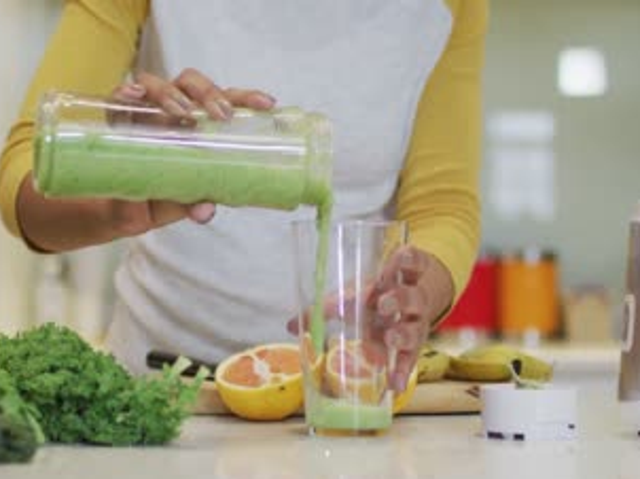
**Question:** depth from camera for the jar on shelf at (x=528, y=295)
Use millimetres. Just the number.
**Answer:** 3624

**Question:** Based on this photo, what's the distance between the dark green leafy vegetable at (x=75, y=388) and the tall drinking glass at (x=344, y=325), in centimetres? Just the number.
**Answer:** 20.2

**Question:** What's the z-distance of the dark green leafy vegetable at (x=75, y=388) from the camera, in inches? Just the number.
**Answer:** 63.0

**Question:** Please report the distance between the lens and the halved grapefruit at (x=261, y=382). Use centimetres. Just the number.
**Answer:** 181.8

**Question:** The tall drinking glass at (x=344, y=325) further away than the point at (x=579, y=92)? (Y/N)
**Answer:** N.

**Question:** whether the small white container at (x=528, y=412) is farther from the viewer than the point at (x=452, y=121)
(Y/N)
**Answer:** N.

